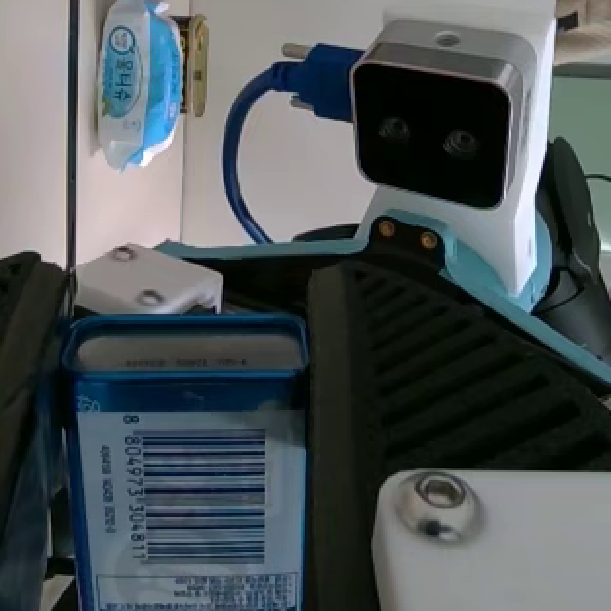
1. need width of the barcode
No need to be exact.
2cm.
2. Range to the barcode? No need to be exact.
11cm.
